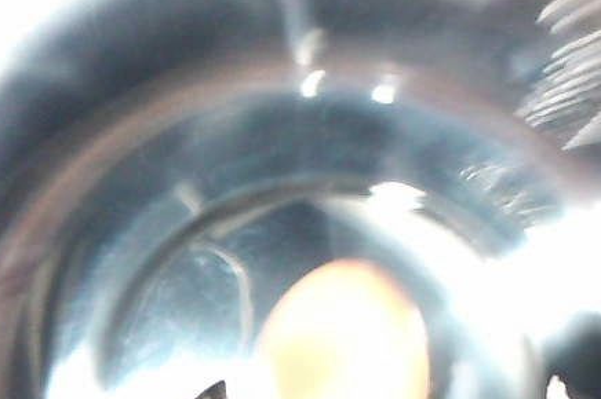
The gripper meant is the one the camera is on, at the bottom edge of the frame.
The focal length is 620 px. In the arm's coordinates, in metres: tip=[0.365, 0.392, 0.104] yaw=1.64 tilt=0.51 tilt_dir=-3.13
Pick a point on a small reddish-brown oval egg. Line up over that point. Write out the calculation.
Small reddish-brown oval egg: at (342, 381)
Going straight down, the gripper lands at: (381, 383)
Offset right in the picture ≈ -0.012 m
Offset up in the picture ≈ 0.001 m
Picture right, in the arm's axes = (cos(yaw), sin(yaw)) = (cos(1.64), sin(1.64)) = (-0.069, 0.998)
Picture up, in the arm's axes = (-sin(yaw), cos(yaw)) = (-0.998, -0.069)
Move = offset right × picture right + offset up × picture up = -0.012 × (-0.069, 0.998) + 0.001 × (-0.998, -0.069) = (0.000, -0.012) m
Target = tip + move = (0.365, 0.392) + (0.000, -0.012) = (0.365, 0.380) m
Length of the move = √(0.000² + (-0.012)²) = 0.012 m
Lined up to begin with (within 0.02 m)? 0.012 < 0.02, so yes
